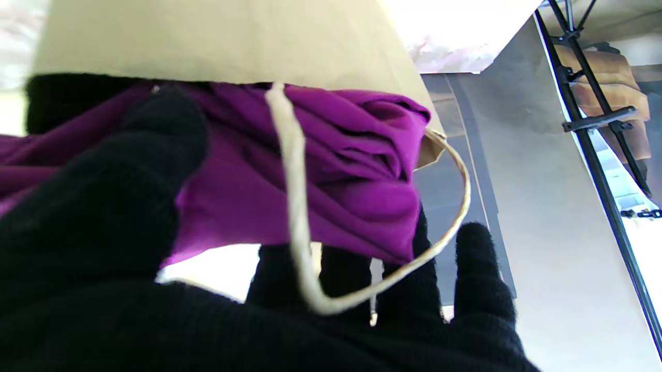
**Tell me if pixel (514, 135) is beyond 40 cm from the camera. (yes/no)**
Yes

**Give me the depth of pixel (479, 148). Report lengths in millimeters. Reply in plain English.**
From the lens, pixel (479, 148) is about 539 mm away.

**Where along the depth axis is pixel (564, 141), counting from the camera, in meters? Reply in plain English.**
Looking through the camera, pixel (564, 141) is about 0.555 m away.

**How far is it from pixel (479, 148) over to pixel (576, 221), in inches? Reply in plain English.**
The distance of pixel (479, 148) from pixel (576, 221) is about 8.7 in.

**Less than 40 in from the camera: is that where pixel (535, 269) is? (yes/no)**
Yes

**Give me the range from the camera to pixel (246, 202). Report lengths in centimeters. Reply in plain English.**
The distance between the lens and pixel (246, 202) is 9.1 cm.

